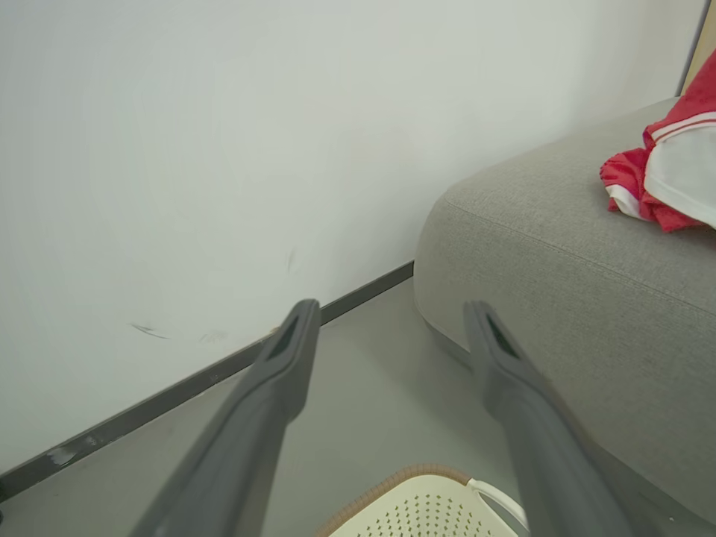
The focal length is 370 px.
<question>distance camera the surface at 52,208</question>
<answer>50 centimetres</answer>
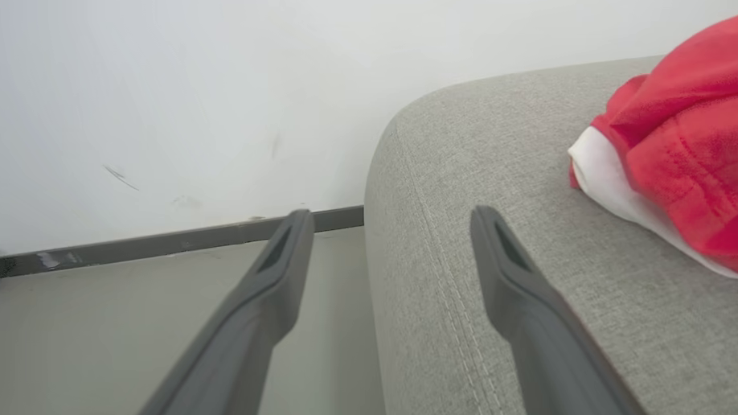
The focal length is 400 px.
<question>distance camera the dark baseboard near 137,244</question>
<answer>76 centimetres</answer>
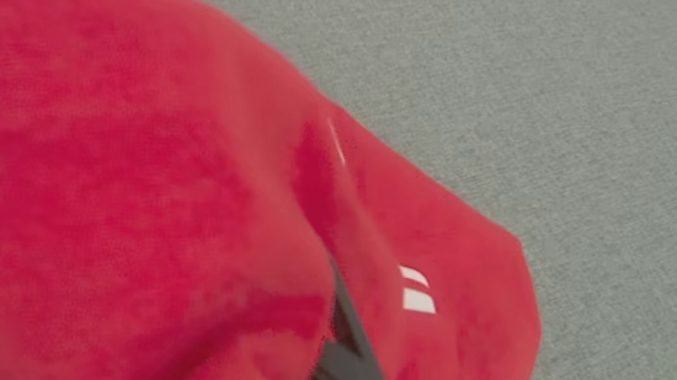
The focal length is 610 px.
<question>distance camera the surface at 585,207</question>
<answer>28 centimetres</answer>
